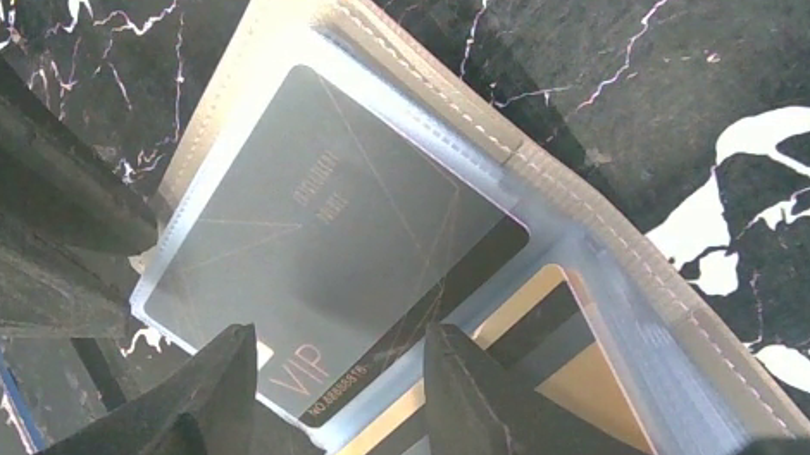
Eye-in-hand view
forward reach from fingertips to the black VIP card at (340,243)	13mm
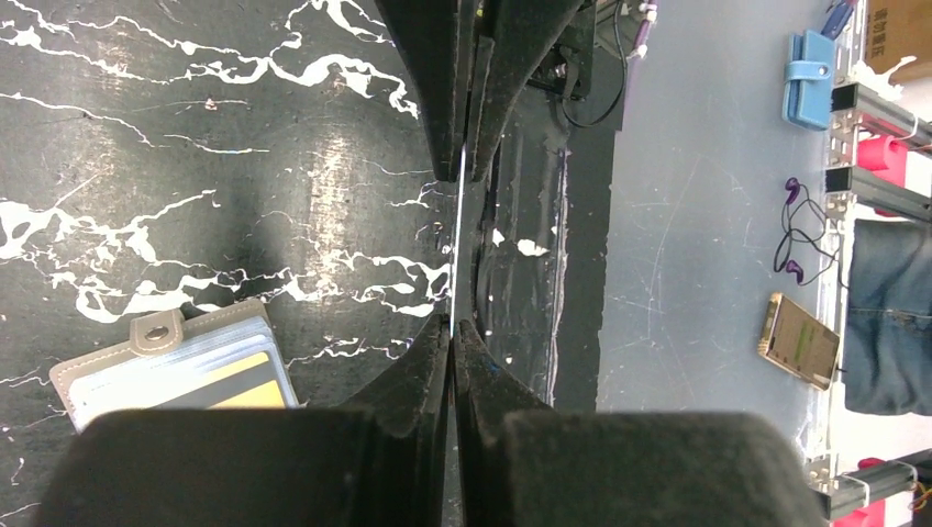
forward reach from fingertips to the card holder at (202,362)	38mm
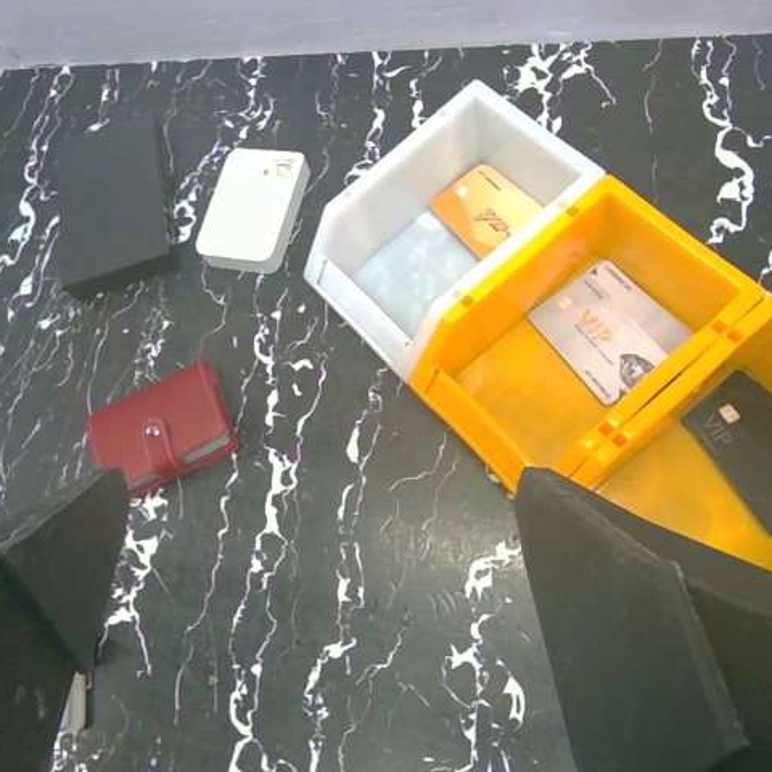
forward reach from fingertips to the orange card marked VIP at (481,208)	368mm
